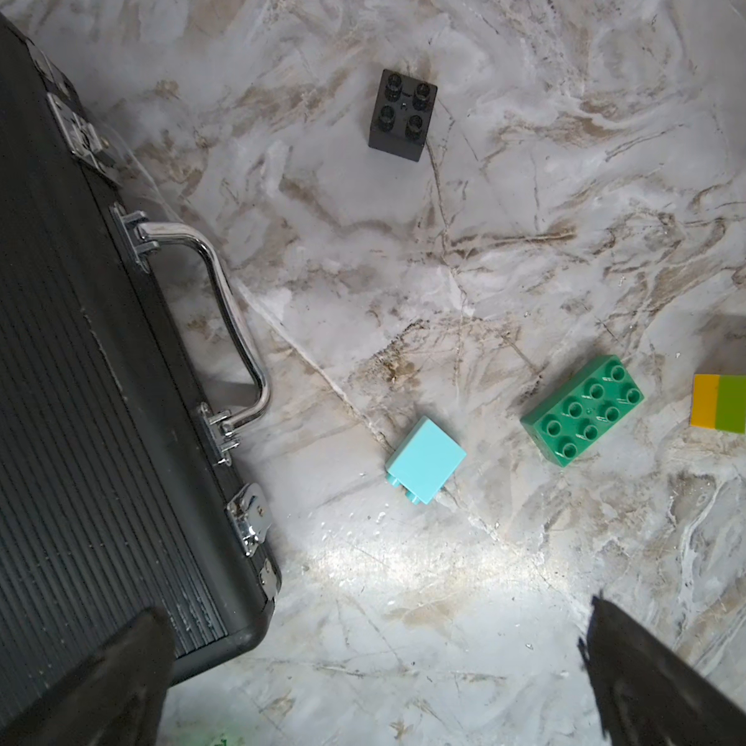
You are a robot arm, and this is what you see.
State the distance between the gripper fingertips and the light blue brick. Tell me briefly.
157mm, roughly.
Estimate the left/right move needed to align the gripper with the black case at 18,493. Tell me briefly.
161mm left, more or less.
would 55mm of forward travel leave the gripper short of the black case at 18,493
Yes or no?
Yes.
